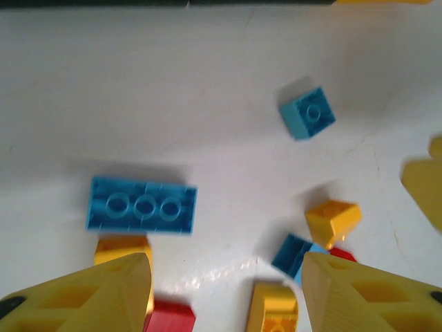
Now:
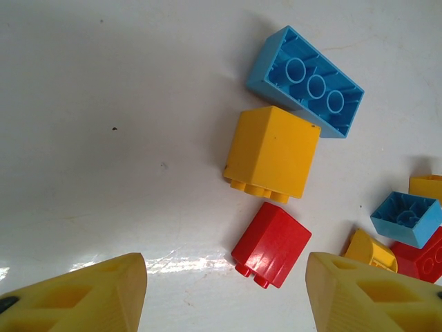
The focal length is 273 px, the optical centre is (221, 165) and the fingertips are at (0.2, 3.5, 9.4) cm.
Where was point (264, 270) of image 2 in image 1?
out of view
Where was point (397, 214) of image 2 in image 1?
[295, 254]
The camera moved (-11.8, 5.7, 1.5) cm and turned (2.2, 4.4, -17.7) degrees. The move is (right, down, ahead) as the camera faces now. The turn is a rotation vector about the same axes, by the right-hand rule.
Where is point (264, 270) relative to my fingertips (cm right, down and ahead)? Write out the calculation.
In image 1: out of view, so can't triangulate
Estimated depth ≈ 15.2 cm
Right of the camera = (x - centre x) × depth / focal length = (264 - 221) × 15.2 / 273 = 2.4 cm
Down from the camera = (y - centre y) × depth / focal length = (270 - 165) × 15.2 / 273 = 5.8 cm
From the fingertips = (right, down, depth) - fingertips = (2.4, 5.8, 15.2) - (0.2, 3.5, 9.4) = (2.2, 2.3, 5.8) cm
Is that point where the fingertips would close? no
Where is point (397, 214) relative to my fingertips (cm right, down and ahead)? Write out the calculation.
In image 1: (295, 254)
Lens distortion: small
Corrected for the turn = (295, 254) rotated by (-2.2, -4.4, 17.7) degrees = (242, 280)
Shift in x = 242 - 397 = -155 px
Pixels from centre = 242 - 221 = 21 px
Depth = (focal length × move right - pixels from centre × move ahead) / shift = (273 × (-11.8) - 21 × 1.5) / (-155) = (-3221.4 - 31.5) / (-155) = -3252.9 / (-155) = 21.0 cm
Right of the camera ≈ 13.7 cm
Down from the camera ≈ 3.8 cm
From the fingertips = (right, down, depth) - fingertips = (13.7, 3.8, 21.0) - (0.2, 3.5, 9.4) = (13.5, 0.3, 11.6) cm
Is that point where the fingertips would close? no
